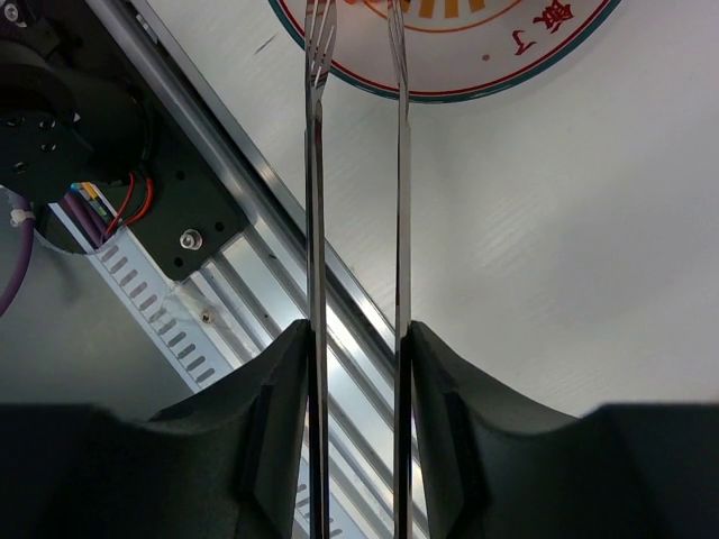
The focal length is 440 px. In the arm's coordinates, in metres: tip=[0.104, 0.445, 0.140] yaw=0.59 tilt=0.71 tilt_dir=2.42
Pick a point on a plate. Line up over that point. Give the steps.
Plate: pixel (473, 49)
Where the gripper would land: (404, 268)
Gap right in the image ≈ 0.036 m
Gap up in the image ≈ 0.119 m
Image right, in the arm's axes = (cos(yaw), sin(yaw)) = (cos(0.59), sin(0.59)) = (0.831, 0.556)
Image up, in the arm's axes = (-sin(yaw), cos(yaw)) = (-0.556, 0.831)
Move = gap right × image right + gap up × image up = 0.036 × (0.831, 0.556) + 0.119 × (-0.556, 0.831) = (-0.036, 0.119) m
Goal = tip + move = (0.104, 0.445) + (-0.036, 0.119) = (0.068, 0.564) m
Length of the move = √((-0.036)² + 0.119²) = 0.124 m
Lined up before moving (within 0.02 m)? 0.124 ≥ 0.02, so no
